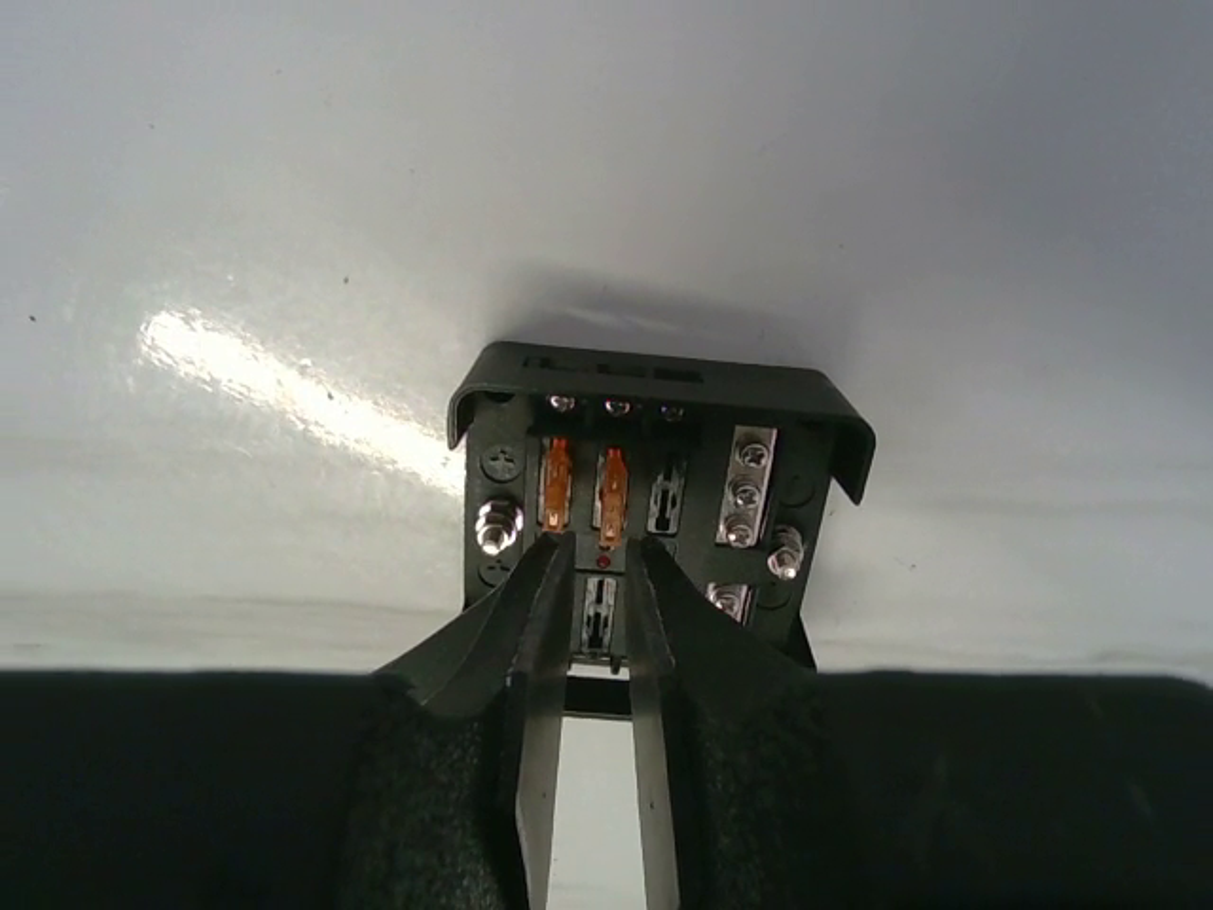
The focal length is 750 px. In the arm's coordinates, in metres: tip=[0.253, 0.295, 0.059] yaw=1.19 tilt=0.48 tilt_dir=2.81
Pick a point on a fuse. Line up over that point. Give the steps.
Fuse: at (613, 488)
Going straight down, the gripper lands at: (589, 509)
Error right in the picture ~ 0.006 m
Error up in the picture ~ 0.007 m
Picture right, in the arm's axes = (cos(yaw), sin(yaw)) = (cos(1.19), sin(1.19)) = (0.372, 0.928)
Picture up, in the arm's axes = (-sin(yaw), cos(yaw)) = (-0.928, 0.372)
Move = error right * picture right + error up * picture up = 0.006 * (0.372, 0.928) + 0.007 * (-0.928, 0.372) = (-0.004, 0.008) m
New position = tip + move = (0.253, 0.295) + (-0.004, 0.008) = (0.249, 0.303) m
Length of the move = sqrt((-0.004)**2 + 0.008**2) = 0.009 m
Lined up before moving (within 0.02 m)? 0.009 < 0.02, so yes
